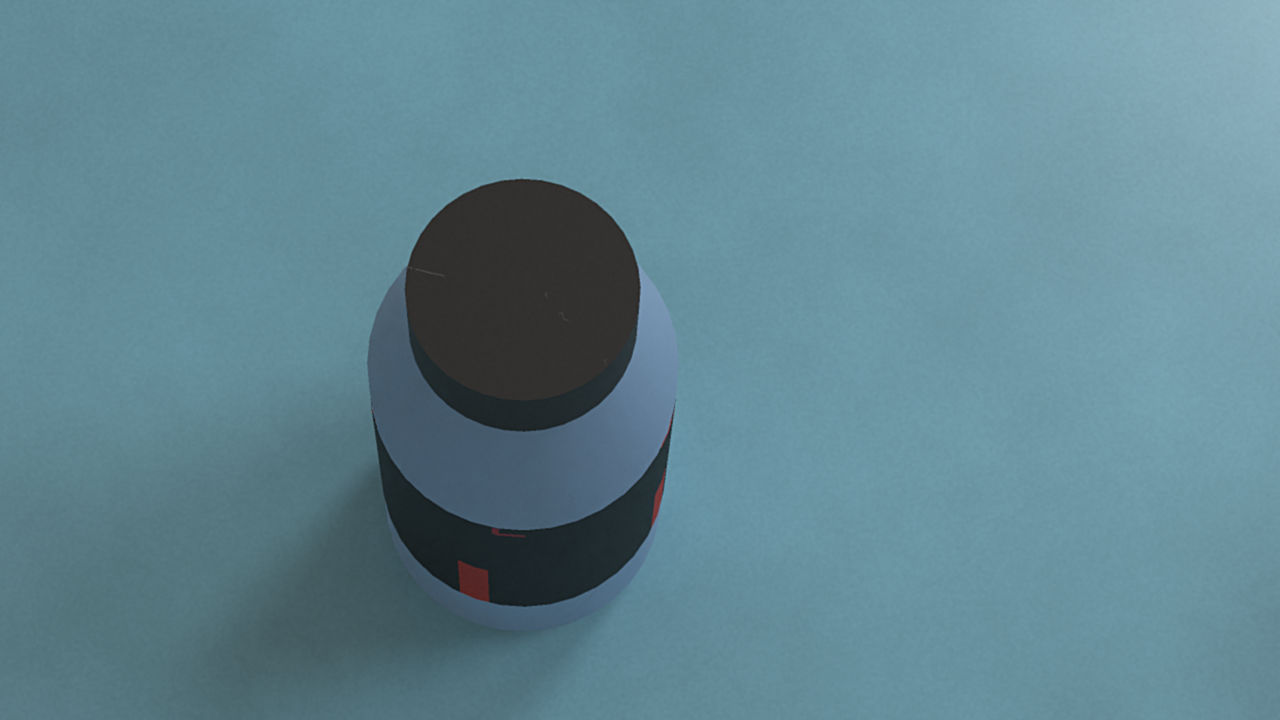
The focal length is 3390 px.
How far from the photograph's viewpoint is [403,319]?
0.447 metres

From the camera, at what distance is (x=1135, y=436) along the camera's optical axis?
1.726ft

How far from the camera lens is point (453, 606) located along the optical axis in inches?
20.07

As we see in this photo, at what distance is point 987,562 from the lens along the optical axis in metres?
0.519

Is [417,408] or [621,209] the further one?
[621,209]

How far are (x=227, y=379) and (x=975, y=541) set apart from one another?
118 millimetres

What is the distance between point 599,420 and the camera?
443mm

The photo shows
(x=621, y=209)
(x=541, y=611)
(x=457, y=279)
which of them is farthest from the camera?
(x=621, y=209)

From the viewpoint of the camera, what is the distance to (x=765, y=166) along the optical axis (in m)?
0.539

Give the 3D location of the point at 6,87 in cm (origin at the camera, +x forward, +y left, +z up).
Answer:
(53.9, 10.1, 4.3)

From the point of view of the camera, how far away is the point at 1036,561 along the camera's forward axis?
1.703 ft

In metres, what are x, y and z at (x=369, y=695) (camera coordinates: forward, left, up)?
(0.509, 0.041, -0.050)

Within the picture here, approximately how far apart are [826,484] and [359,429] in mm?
72

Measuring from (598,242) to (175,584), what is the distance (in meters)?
0.114

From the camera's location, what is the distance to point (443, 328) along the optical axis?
0.429 meters

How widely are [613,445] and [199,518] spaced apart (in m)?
0.095

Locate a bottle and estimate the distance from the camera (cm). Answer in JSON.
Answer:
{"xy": [523, 406], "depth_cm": 42.9}

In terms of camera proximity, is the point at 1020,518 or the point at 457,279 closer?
the point at 457,279
